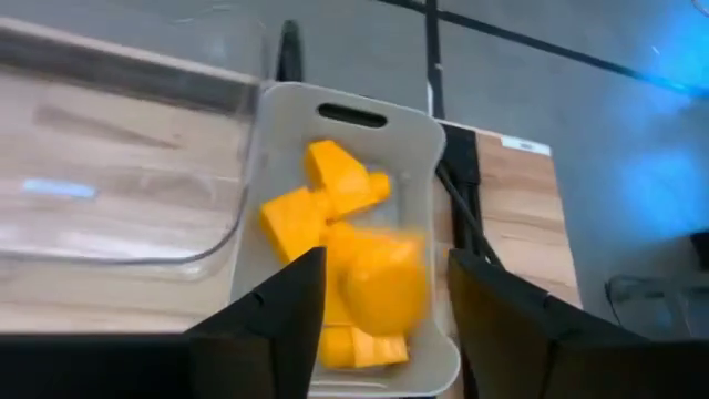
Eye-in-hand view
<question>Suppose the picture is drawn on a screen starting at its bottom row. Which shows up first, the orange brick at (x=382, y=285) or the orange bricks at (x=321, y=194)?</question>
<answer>the orange brick</answer>
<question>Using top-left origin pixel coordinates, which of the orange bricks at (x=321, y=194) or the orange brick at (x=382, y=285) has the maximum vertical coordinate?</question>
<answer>the orange brick</answer>
